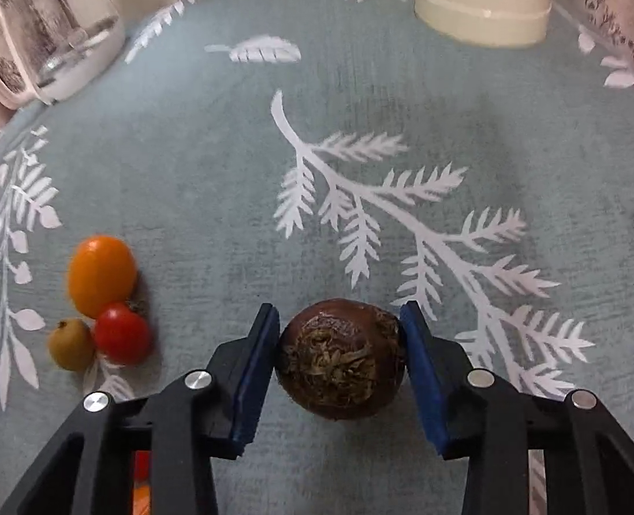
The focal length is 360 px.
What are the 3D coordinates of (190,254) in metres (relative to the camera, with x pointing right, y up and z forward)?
(-0.066, 0.001, 0.178)

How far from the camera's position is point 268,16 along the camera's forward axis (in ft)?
0.95

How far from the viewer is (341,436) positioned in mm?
125

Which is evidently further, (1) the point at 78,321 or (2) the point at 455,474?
(1) the point at 78,321

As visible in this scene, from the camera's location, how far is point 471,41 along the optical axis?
219 mm

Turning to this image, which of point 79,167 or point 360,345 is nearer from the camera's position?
point 360,345

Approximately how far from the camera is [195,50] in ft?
0.93

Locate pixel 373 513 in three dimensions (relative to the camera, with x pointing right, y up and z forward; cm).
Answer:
(1.9, -9.8, 10.8)

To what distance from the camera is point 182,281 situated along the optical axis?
0.563 feet

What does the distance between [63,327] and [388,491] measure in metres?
0.17

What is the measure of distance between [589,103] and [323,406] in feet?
0.79

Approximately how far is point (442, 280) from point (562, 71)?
0.19 meters

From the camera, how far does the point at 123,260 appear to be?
16.3 cm

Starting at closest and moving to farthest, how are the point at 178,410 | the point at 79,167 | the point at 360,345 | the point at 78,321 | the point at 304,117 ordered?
1. the point at 178,410
2. the point at 360,345
3. the point at 78,321
4. the point at 304,117
5. the point at 79,167

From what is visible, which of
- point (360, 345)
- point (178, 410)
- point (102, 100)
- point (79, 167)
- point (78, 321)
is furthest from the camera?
point (102, 100)

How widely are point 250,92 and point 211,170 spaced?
0.07 metres

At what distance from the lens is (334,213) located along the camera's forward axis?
17.0cm

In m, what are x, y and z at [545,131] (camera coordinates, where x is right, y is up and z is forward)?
(0.133, 0.071, 0.167)

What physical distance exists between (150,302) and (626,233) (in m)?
0.25

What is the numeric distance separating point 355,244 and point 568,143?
14.0 centimetres

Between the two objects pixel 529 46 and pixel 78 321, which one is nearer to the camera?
pixel 78 321

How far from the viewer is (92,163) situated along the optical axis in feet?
0.79

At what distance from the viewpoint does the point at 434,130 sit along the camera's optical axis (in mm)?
182
